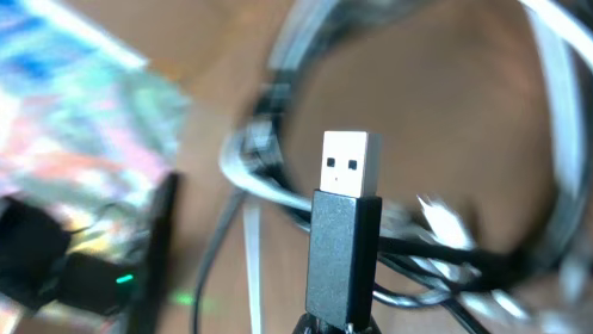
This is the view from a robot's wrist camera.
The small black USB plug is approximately 0.6 in in width.
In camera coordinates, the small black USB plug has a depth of 3.2 in.
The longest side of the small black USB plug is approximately 1.6 in.
